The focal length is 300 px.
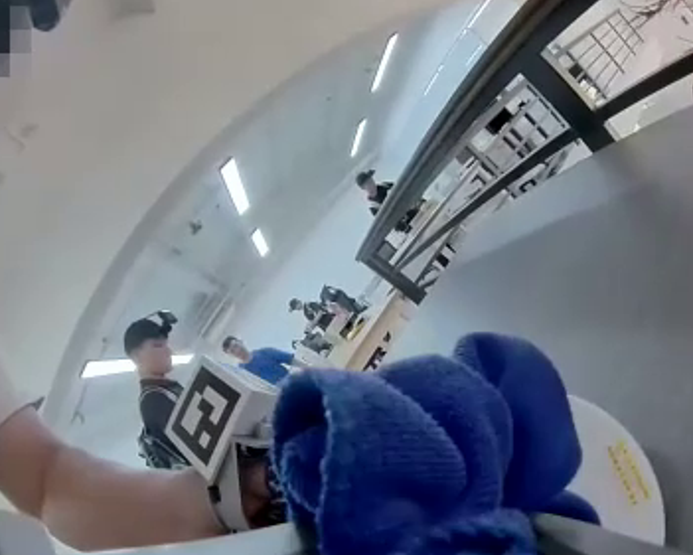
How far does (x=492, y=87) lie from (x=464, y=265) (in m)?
0.381

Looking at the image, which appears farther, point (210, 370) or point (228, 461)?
point (210, 370)

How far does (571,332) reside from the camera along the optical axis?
0.189 metres

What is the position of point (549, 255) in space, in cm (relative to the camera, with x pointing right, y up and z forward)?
(23.7, 3.8, 31.0)

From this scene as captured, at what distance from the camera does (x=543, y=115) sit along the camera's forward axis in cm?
277.3

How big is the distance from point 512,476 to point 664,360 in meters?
0.131

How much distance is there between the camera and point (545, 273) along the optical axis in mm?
289

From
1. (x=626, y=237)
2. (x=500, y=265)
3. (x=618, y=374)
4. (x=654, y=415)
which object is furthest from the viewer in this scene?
(x=500, y=265)

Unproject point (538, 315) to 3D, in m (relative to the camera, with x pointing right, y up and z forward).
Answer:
(0.184, -0.030, 0.250)

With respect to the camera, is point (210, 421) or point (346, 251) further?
point (346, 251)

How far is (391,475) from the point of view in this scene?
0.188 feet

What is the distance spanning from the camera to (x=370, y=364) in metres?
1.236

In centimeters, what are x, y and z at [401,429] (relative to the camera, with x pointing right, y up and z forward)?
(1.1, -3.4, 6.1)

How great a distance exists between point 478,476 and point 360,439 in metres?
0.032

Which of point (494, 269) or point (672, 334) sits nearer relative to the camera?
point (672, 334)

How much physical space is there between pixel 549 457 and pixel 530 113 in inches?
153.44

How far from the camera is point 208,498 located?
0.525ft

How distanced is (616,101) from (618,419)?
58.5 cm

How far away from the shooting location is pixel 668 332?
0.107m

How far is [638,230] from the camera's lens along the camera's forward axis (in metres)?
0.189

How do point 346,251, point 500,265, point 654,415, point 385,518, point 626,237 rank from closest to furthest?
point 385,518
point 654,415
point 626,237
point 500,265
point 346,251

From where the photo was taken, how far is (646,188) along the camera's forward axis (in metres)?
0.214

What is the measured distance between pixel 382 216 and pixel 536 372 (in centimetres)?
126.6
